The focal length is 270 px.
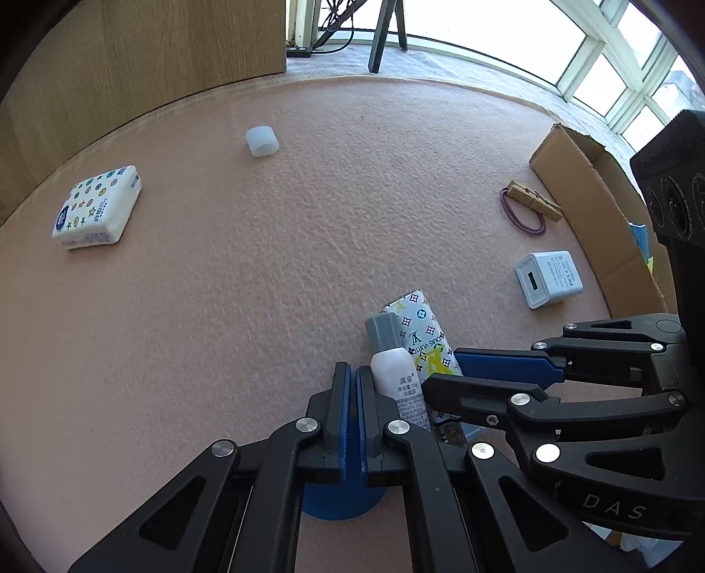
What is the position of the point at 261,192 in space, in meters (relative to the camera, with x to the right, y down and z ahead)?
(-0.060, -0.070, 0.159)

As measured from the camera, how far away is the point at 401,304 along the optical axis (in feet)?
0.439

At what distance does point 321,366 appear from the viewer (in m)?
0.127

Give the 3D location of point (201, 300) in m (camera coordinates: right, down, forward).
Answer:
(-0.082, 0.000, 0.129)

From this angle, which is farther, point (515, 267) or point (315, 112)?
point (315, 112)

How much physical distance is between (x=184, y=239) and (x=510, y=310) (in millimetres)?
210

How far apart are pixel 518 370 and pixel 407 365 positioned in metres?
0.054

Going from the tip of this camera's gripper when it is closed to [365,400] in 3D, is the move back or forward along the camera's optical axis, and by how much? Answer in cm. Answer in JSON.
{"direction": "back", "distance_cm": 3.8}

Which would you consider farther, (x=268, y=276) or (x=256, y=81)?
(x=256, y=81)

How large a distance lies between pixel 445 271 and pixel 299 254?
8.7 cm

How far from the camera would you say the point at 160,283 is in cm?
12.8

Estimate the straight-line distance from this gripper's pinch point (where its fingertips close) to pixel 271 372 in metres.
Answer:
0.040

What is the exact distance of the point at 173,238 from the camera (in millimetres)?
139

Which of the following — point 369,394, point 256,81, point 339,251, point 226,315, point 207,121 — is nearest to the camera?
point 369,394

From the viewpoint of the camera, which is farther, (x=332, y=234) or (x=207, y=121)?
(x=207, y=121)

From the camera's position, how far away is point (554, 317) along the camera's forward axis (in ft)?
0.526

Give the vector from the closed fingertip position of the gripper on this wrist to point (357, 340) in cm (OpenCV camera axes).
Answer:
(0.2, -1.5, 0.4)

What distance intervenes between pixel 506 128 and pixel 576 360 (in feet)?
1.030

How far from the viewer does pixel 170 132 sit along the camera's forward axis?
17.6 cm

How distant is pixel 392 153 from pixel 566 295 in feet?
0.553

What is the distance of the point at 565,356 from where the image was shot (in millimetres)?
96

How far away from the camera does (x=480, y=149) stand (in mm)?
220

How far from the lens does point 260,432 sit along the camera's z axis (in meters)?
0.111

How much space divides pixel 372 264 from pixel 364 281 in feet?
0.040

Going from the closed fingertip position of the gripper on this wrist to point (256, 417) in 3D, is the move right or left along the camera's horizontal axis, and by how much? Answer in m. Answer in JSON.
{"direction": "left", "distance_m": 0.046}

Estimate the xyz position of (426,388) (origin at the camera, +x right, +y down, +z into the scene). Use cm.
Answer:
(3.1, 3.8, 11.0)

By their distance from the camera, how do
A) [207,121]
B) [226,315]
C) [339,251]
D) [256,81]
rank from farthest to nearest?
1. [256,81]
2. [207,121]
3. [339,251]
4. [226,315]
